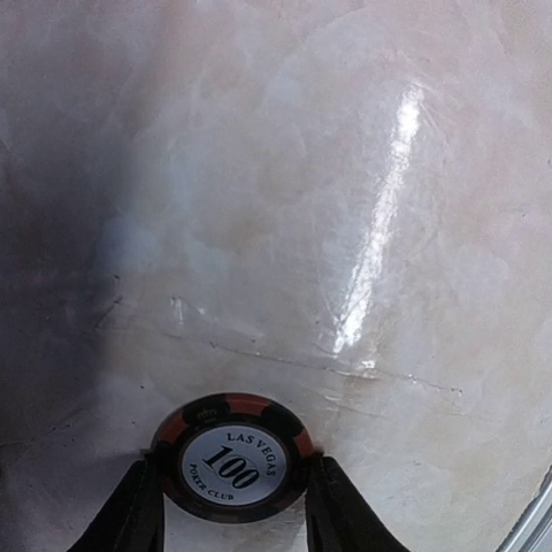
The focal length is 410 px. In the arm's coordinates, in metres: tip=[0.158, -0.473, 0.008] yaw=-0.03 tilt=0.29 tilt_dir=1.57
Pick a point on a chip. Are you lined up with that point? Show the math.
Chip: at (232, 451)
Going straight down, the gripper lands at: (232, 477)
Gap right in the image ≈ 0.001 m
Gap up in the image ≈ 0.009 m
Image right, in the arm's axes = (cos(yaw), sin(yaw)) = (cos(-0.03), sin(-0.03)) = (1.000, -0.030)
Image up, in the arm's axes = (-sin(yaw), cos(yaw)) = (0.030, 1.000)
Move = gap right × image right + gap up × image up = 0.001 × (1.000, -0.030) + 0.009 × (0.030, 1.000) = (0.001, 0.009) m
New position = tip + move = (0.158, -0.473) + (0.001, 0.009) = (0.159, -0.464) m
Length of the move = √(0.001² + 0.009²) = 0.009 m
Lined up (within 0.02 m)? 0.009 < 0.02, so yes
